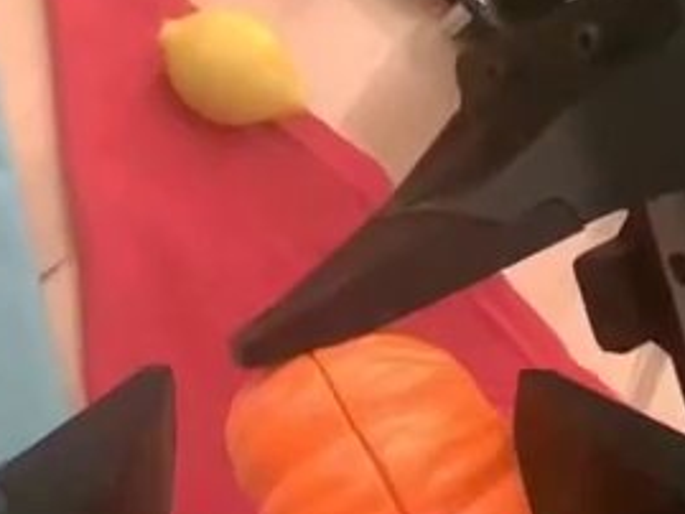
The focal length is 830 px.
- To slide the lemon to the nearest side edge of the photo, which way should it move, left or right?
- Left.
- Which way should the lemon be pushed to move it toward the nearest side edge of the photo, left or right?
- Left.
